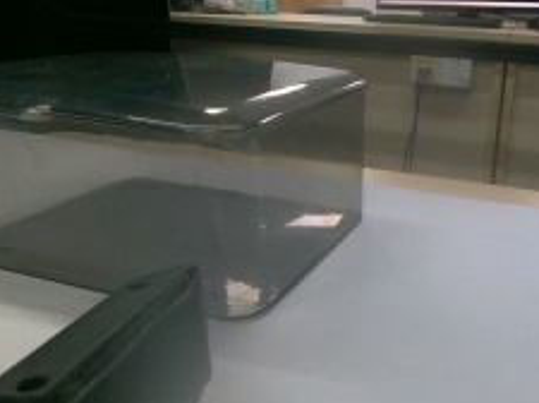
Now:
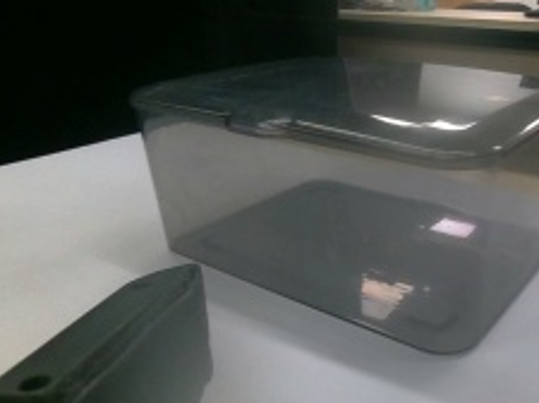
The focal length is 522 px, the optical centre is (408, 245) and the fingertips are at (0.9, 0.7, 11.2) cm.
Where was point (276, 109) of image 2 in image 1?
[42, 97]
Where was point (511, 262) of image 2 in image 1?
[303, 234]
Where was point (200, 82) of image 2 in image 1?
out of view
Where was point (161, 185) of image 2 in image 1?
out of view
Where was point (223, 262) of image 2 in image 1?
[14, 263]
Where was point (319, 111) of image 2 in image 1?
[89, 97]
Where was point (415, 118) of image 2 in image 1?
[188, 100]
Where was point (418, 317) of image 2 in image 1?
[212, 290]
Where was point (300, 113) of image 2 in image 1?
[68, 100]
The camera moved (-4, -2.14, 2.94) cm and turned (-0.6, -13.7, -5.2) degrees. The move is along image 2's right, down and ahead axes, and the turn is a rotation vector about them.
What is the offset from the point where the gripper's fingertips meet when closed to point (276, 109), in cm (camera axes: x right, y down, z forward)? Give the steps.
Same point in image 1: (42, 97)
Lens distortion: small
With the camera's turn undone = (42, 97) rotated by (0.6, 13.7, 5.2) degrees = (216, 85)
Parallax in x = 216 - 276 = -60 px
Pixels from centre = 216 - 408 = -192 px
Depth = (focal length × move right - pixels from centre × move ahead) / parallax = (522 × (-4) - (-192) × 2.94) / (-60) = (-2088 - (-564.48)) / (-60) = -1523.52 / (-60) = 25.4 cm
Right of the camera = (x - centre x) × depth / focal length = (276 - 408) × 25.4 / 522 = -6.4 cm
Down from the camera = (y - centre y) × depth / focal length = (109 - 245) × 25.4 / 522 = -6.6 cm
From the fingertips = (right, down, depth) - fingertips = (-6.4, -6.6, 25.4) - (0.9, 0.7, 11.2) = (-7.3, -7.3, 14.2) cm
Would closing now pinch that exact spot? no
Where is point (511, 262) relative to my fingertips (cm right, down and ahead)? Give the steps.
Same point in image 1: (303, 234)
Lens distortion: small
With the camera's turn undone = (303, 234) rotated by (0.6, 13.7, 5.2) degrees = (431, 225)
Parallax in x = 431 - 511 = -80 px
Pixels from centre = 431 - 408 = 23 px
Depth = (focal length × move right - pixels from centre × move ahead) / parallax = (522 × (-4) - 23 × 2.94) / (-80) = (-2088 - 67.62) / (-80) = -2155.62 / (-80) = 26.9 cm
Right of the camera = (x - centre x) × depth / focal length = (511 - 408) × 26.9 / 522 = 5.3 cm
Down from the camera = (y - centre y) × depth / focal length = (262 - 245) × 26.9 / 522 = 0.9 cm
From the fingertips = (right, down, depth) - fingertips = (5.3, 0.9, 26.9) - (0.9, 0.7, 11.2) = (4.4, 0.2, 15.7) cm
Would closing now pinch that exact spot? no
